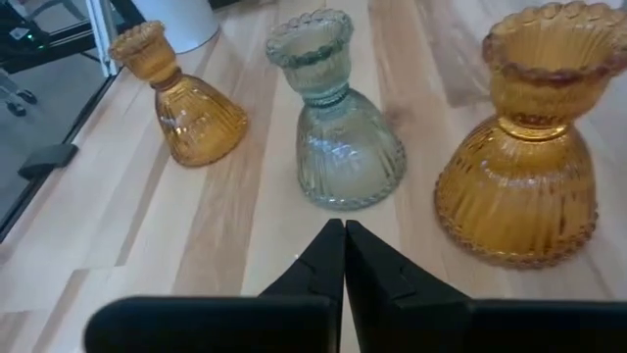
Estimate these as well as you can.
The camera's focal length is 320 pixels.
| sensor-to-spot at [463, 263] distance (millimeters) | 145 |
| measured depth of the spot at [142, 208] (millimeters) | 234 |
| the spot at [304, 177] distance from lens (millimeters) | 189 |
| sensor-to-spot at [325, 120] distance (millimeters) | 155 |
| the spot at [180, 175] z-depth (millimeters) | 245 |
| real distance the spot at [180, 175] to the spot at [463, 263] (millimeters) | 202 |
